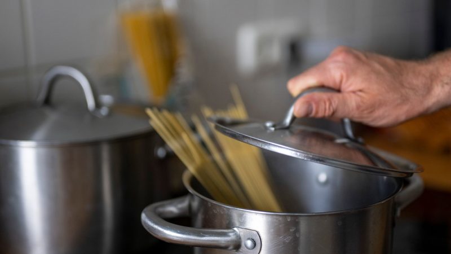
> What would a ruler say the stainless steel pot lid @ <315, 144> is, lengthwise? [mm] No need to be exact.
202
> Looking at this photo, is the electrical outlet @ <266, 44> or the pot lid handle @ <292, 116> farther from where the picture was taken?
electrical outlet
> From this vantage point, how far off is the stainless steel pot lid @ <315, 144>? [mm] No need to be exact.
826
